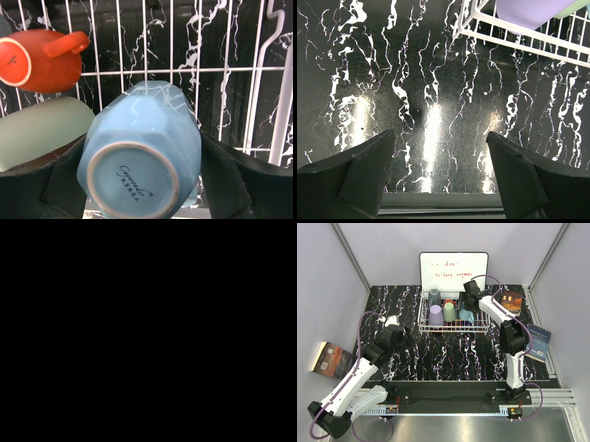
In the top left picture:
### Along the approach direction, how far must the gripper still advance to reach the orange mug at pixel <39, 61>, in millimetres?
44

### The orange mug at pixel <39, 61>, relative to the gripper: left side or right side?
left

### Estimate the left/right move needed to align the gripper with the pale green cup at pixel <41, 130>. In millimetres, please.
82 to the left

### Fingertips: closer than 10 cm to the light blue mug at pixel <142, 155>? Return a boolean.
true

